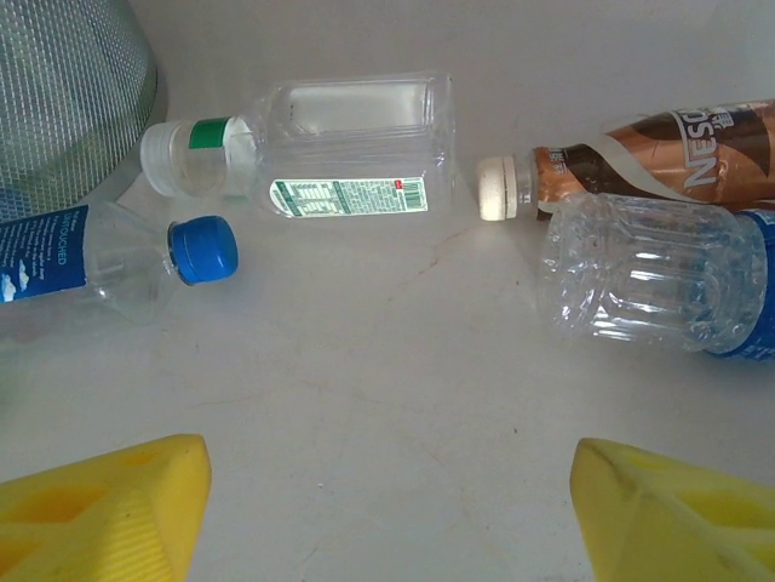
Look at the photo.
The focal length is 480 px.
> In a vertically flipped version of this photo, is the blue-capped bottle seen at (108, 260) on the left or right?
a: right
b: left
b: left
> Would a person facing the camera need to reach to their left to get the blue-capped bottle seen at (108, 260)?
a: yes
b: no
b: no
